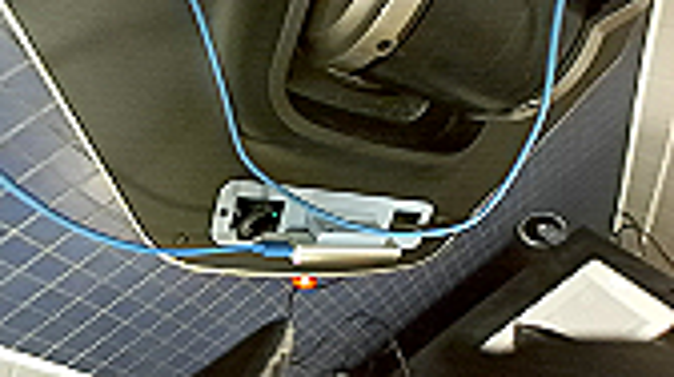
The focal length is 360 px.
**Question:** If you measured from the camera, would the spot at (x=210, y=146) or the spot at (x=427, y=162) be closer?
**Answer:** The spot at (x=210, y=146).

**Question:** What's the depth to the spot at (x=371, y=34)? A rough figure will do.
**Answer:** ~17 cm.

**Question:** Need depth of the spot at (x=471, y=238) from the camera. A rough figure will do.
**Answer:** ~106 cm.

**Question:** distance camera the spot at (x=326, y=150)
A rough figure will do.
**Answer:** ~27 cm.

**Question:** In the actual world, the spot at (x=210, y=146) is how far from the spot at (x=326, y=150)? A rough figure will do.
**Answer:** ~8 cm.

**Question:** Can you measure the spot at (x=427, y=162) to the spot at (x=471, y=238)? A rough figure will do.
**Answer:** ~84 cm.

**Question:** i need the depth for the spot at (x=30, y=330)
A rough figure will do.
**Answer:** ~59 cm.

**Question:** What depth would a depth sensor at the camera report for the spot at (x=535, y=190)? A rough figure will do.
**Answer:** ~108 cm.

